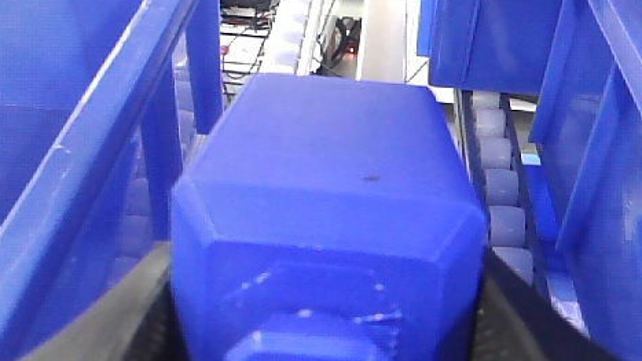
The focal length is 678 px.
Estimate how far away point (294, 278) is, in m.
0.091
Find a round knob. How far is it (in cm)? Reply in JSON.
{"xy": [328, 256], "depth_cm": 8.9}
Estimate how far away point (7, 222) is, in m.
0.209
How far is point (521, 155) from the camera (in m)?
0.506
